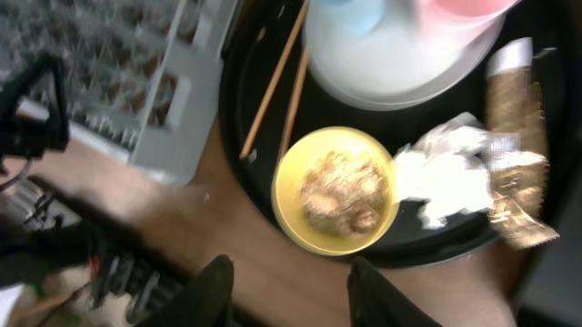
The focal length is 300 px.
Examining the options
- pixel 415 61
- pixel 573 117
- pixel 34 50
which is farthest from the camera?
pixel 34 50

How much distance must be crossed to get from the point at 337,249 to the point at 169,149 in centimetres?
21.1

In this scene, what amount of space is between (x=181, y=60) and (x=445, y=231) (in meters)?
0.322

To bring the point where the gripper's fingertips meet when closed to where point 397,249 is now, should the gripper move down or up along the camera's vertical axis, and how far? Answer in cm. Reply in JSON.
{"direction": "down", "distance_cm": 5.6}

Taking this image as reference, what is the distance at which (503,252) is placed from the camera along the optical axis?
27.8 centimetres

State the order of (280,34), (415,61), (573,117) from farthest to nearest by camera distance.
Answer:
1. (280,34)
2. (415,61)
3. (573,117)

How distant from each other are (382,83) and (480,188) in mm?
143

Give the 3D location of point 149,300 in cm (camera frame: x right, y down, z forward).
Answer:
(-18.4, 18.2, 38.7)

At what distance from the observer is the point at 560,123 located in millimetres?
260

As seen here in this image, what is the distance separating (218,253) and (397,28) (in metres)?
0.346

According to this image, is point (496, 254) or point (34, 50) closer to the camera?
point (496, 254)

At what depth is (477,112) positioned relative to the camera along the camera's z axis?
0.289 meters

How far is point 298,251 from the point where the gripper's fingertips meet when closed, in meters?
0.264

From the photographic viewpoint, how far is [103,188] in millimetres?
467

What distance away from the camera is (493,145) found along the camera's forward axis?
26.2 centimetres

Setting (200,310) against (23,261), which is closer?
(200,310)

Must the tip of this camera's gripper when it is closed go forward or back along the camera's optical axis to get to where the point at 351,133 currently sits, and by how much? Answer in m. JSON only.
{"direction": "forward", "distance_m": 0.200}

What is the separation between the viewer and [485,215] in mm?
281

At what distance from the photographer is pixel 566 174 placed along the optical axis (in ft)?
0.807

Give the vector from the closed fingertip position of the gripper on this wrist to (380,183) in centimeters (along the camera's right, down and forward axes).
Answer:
(8.9, -1.4, 19.0)

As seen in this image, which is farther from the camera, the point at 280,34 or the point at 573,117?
the point at 280,34

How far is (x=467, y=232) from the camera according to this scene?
28.4 centimetres

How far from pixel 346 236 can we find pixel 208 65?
0.808ft

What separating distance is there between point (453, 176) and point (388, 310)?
0.789 feet

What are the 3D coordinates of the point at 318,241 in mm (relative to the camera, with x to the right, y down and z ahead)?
(29, 76, 287)

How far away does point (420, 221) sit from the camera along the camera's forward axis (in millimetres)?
303

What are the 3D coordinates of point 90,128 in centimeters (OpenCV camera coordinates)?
(-27.3, -4.7, 40.3)
